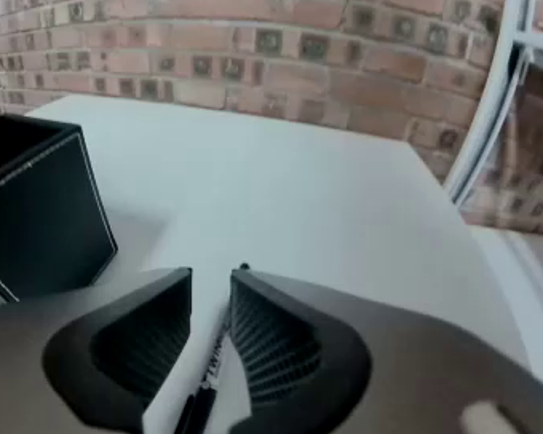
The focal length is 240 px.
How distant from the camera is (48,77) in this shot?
1.287 feet

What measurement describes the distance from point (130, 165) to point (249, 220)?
6.89 inches

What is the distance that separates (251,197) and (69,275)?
19.4 cm

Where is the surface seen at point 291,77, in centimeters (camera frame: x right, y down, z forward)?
(4.5, -24.5, 38.9)

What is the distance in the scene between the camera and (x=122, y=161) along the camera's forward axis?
0.276 meters

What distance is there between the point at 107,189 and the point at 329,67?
401 millimetres

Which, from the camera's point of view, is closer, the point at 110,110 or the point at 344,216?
the point at 344,216

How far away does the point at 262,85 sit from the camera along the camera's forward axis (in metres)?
0.402

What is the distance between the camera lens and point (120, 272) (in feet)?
0.591

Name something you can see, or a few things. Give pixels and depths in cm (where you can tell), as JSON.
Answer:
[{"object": "holder", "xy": [13, 203], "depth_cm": 7.3}, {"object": "thin black marker", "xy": [210, 380]}]

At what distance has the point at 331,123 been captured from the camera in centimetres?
44.4

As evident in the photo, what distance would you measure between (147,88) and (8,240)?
46.4 centimetres

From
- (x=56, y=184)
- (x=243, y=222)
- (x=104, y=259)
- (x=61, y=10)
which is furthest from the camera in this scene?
(x=61, y=10)

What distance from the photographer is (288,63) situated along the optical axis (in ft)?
1.220

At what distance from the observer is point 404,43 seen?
0.336m

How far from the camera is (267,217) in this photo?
0.847 feet

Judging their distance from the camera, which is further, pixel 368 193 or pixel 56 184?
pixel 368 193

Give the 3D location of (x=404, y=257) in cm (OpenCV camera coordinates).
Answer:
(13.5, 4.5, 24.9)
